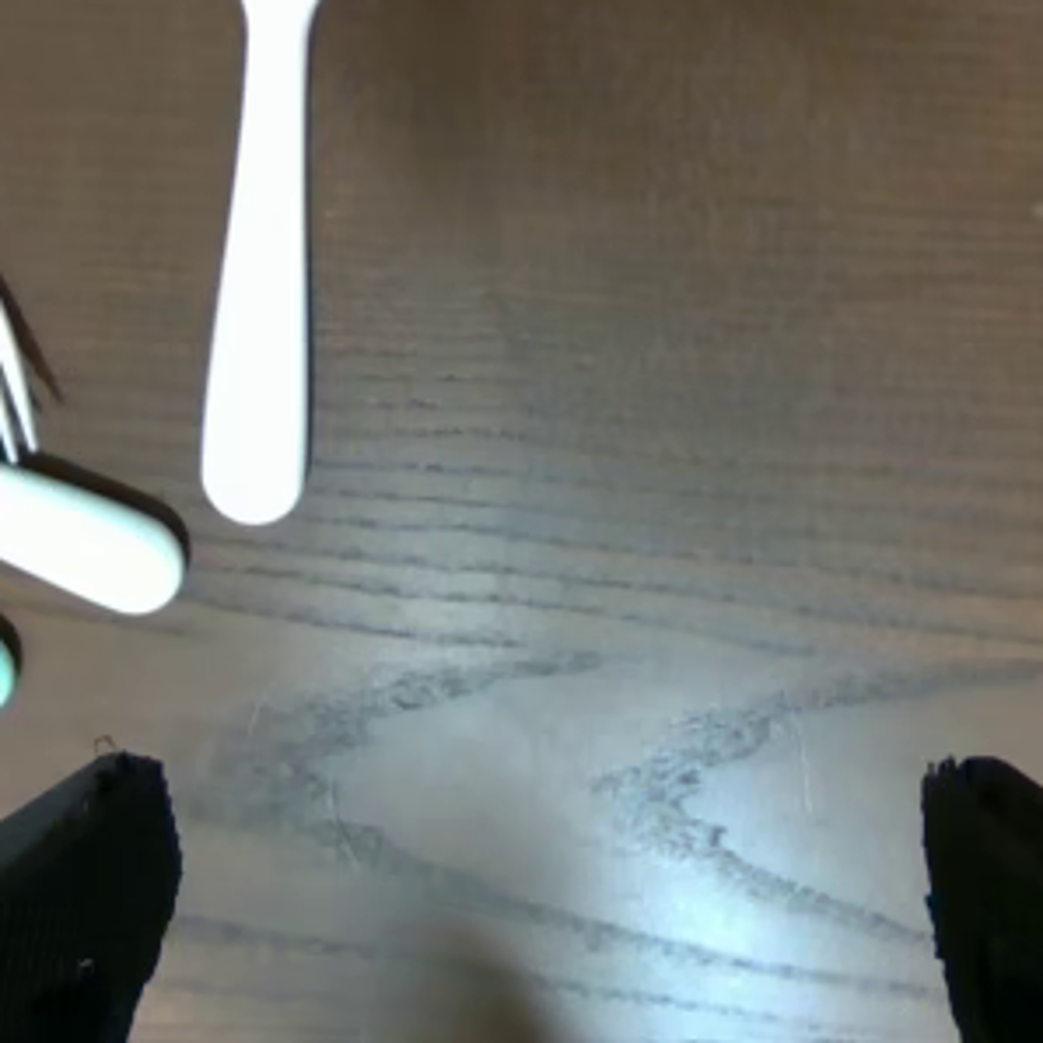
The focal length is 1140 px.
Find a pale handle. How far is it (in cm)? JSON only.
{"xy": [260, 337], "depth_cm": 23.9}
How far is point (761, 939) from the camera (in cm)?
26.6
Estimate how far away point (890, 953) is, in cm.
26.6
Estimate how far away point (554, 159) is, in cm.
23.4
